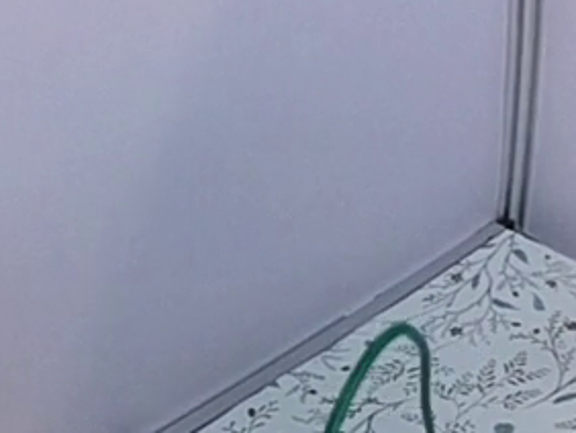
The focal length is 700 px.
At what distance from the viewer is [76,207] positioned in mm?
495

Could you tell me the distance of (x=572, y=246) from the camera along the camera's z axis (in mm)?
844

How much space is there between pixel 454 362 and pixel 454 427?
84 mm

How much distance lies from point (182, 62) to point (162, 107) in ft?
0.121

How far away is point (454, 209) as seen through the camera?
0.825m

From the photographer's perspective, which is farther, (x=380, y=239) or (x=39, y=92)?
(x=380, y=239)

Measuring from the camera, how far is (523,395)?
611mm

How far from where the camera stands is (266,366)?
0.684m

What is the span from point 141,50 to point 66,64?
0.059m

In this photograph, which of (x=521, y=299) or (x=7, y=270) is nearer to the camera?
(x=7, y=270)

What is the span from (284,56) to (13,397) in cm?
35.5

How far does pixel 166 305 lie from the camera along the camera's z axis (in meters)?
0.584

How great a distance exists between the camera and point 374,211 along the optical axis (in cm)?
72.4

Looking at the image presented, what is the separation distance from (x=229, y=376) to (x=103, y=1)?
1.246 feet

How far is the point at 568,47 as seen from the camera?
74.9cm

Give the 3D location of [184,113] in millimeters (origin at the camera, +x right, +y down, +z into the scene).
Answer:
(-79, -80, 529)

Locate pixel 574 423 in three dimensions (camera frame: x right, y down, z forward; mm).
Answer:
(260, 183, 572)

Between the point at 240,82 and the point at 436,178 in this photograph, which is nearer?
the point at 240,82

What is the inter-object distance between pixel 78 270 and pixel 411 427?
316 millimetres

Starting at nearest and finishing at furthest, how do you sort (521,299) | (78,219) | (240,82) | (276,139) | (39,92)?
(39,92)
(78,219)
(240,82)
(276,139)
(521,299)

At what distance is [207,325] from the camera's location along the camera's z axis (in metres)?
0.624

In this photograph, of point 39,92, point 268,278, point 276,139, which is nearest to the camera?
point 39,92

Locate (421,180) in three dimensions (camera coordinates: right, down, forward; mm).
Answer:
(147, -40, 757)
